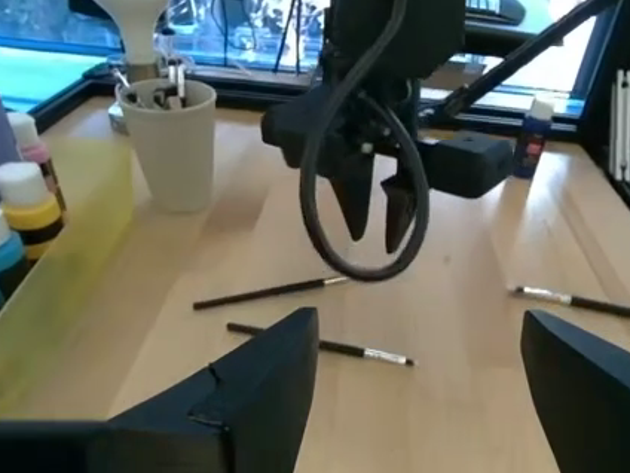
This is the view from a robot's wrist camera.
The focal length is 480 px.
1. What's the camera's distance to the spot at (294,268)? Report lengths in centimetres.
42.6 cm.
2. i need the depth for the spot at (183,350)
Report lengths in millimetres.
351 mm.
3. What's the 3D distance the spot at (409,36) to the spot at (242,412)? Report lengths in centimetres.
21.1 cm.
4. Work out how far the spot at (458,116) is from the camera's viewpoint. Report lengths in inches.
27.1 in.
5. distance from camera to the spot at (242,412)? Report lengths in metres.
0.064 m.
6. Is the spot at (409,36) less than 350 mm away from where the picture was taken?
Yes.
